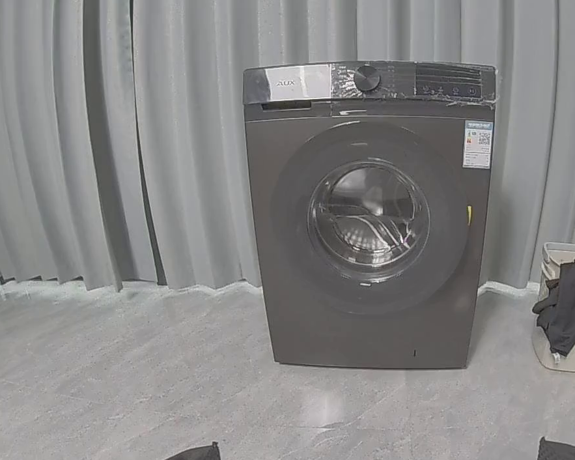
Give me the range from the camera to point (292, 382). About 0.936 metres
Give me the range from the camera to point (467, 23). About 1.096 metres
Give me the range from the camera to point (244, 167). About 1.428 metres
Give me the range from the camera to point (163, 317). About 1.431 metres
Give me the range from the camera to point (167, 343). About 1.218 metres
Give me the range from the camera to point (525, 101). About 1.101 metres
